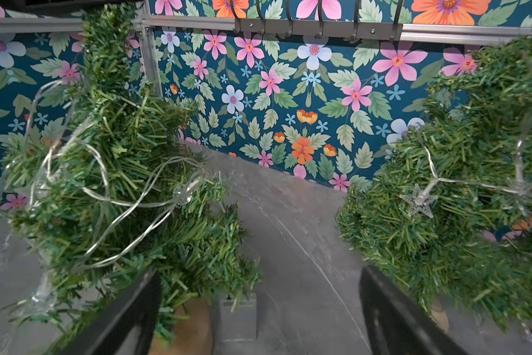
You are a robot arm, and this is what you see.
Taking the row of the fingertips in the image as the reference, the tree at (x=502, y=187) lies above it.
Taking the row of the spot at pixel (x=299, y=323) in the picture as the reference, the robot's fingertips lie above it.
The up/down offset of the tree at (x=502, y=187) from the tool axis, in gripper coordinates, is 2.9cm down.
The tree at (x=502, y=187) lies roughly 22.4cm from the fingertips.
